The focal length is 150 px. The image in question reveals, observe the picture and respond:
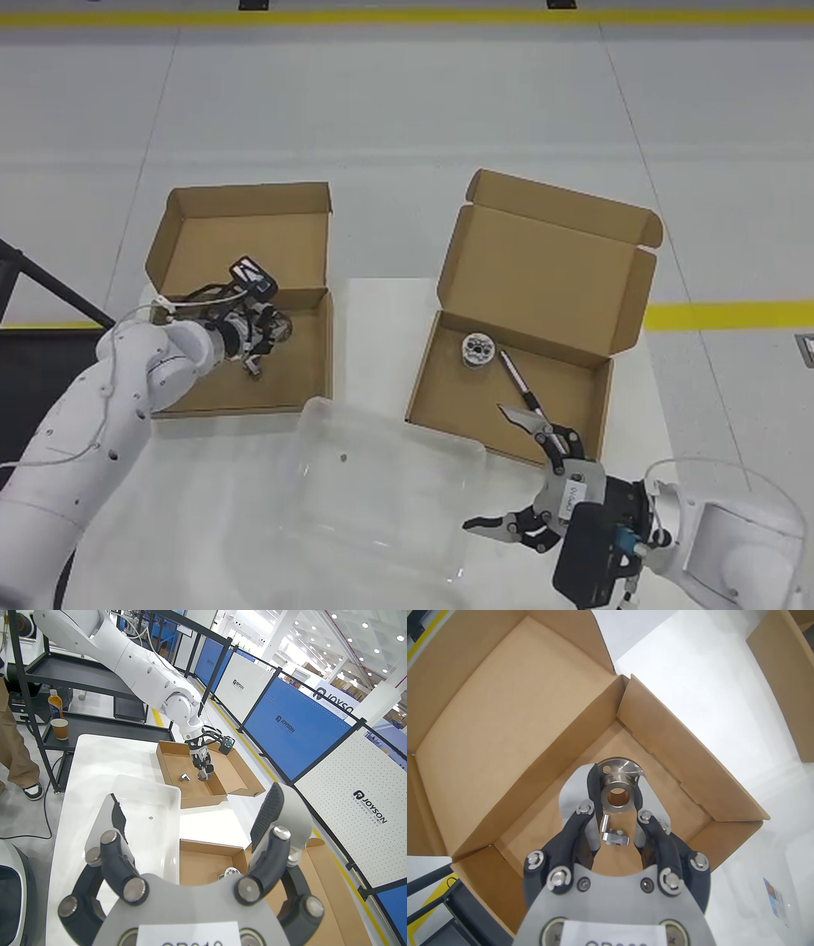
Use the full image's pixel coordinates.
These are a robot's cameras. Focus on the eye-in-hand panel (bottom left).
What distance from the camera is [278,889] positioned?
0.374m

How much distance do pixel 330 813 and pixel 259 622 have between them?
460.2cm

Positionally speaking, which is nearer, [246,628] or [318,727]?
[318,727]

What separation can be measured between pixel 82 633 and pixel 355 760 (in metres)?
1.895

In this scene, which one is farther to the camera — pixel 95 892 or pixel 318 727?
pixel 318 727

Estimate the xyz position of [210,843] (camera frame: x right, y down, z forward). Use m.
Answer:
(0.026, 0.195, 0.431)

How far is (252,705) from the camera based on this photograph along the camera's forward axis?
2.182m

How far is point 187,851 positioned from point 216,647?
146.74 inches

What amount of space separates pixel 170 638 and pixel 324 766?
3679mm

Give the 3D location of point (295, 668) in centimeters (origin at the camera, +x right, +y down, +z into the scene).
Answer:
(210.3, -238.9, 321.0)

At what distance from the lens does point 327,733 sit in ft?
4.936

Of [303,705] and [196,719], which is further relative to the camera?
[303,705]

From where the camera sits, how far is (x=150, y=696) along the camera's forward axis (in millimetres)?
393

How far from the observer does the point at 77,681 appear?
565 millimetres

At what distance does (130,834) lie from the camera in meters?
0.413

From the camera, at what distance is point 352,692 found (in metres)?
2.720

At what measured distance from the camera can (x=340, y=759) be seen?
136.7cm

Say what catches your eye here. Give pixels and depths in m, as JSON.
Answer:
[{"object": "black cart", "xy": [95, 721], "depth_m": 0.902}]
